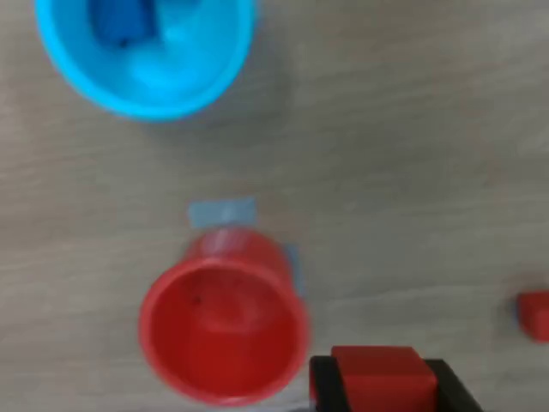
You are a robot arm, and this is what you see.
How far from the surface at (78,227) is the surface at (452,209)? I need it in m. Leave out the unit. 0.247
From this vantage point, how far off is the surface at (78,227)? I need it in m. Leave out the unit. 0.352
Based on this photo, what's the distance between the surface at (297,40) and the surface at (371,93)? I need it in m. Leave out the unit. 0.055
Please report the distance between the lens and the surface at (452,209). I need it in m. Leave out the unit. 0.341
Can you estimate how far the surface at (237,351) is from the surface at (473,112)? I need it in m. Leave out the unit. 0.211
depth from camera for the surface at (473,112)
I need it in m. Leave out the unit. 0.322
Please tell me the depth of the surface at (371,93) as seen from the camera. I need it in m. Leave out the unit. 0.321
